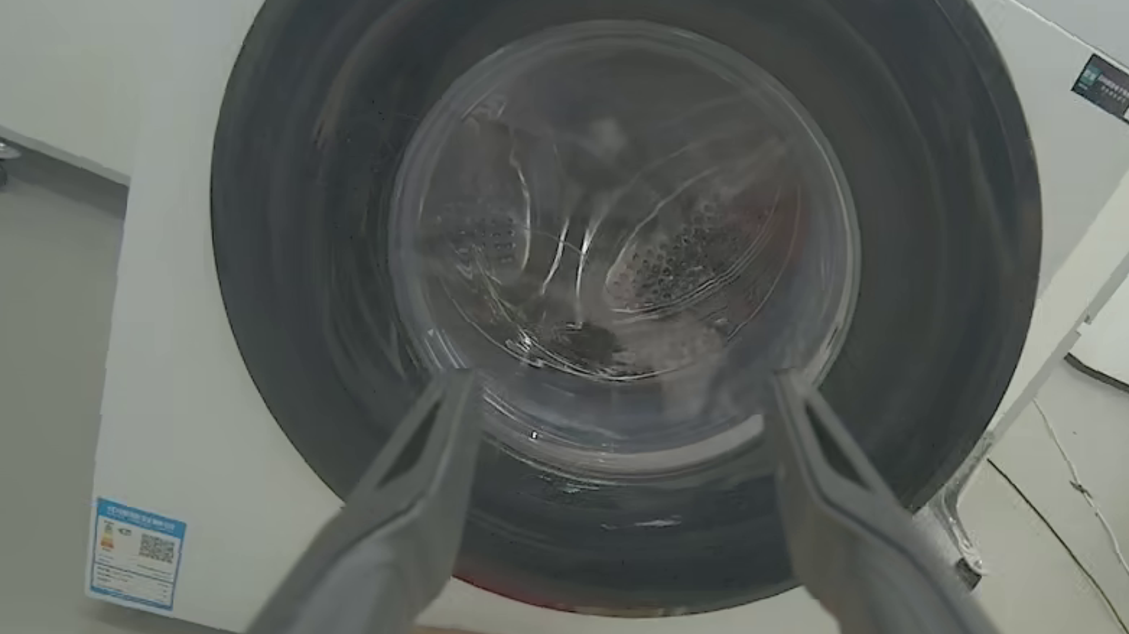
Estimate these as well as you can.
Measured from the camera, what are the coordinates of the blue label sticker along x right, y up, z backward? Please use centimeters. [-37.8, -16.1, -52.2]
